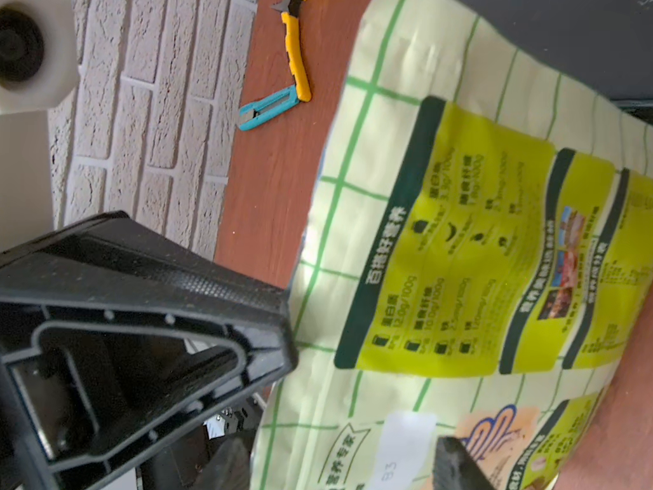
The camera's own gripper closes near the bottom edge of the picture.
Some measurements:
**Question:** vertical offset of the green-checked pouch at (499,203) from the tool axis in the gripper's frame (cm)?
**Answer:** 3.4 centimetres up

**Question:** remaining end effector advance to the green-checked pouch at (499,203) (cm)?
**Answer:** Approximately 5.7 centimetres

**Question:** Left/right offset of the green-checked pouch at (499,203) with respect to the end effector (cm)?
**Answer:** 4.2 centimetres to the right

